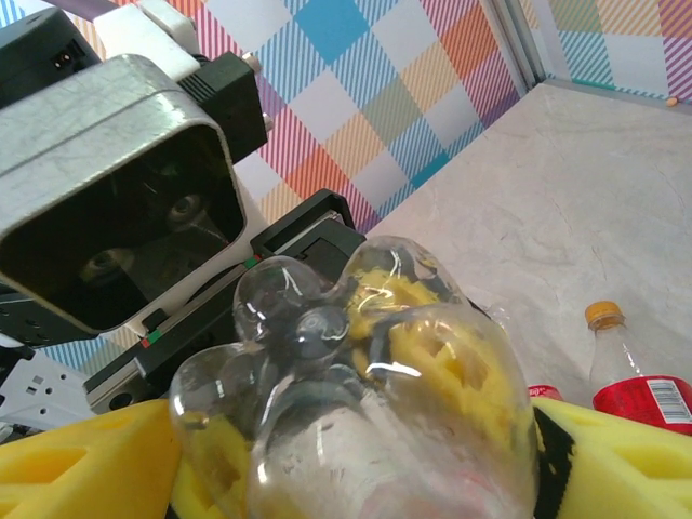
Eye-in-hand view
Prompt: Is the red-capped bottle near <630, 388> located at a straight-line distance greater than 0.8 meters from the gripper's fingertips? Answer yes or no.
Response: no

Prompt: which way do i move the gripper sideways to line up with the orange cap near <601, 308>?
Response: right

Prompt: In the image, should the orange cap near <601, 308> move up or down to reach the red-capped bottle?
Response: down

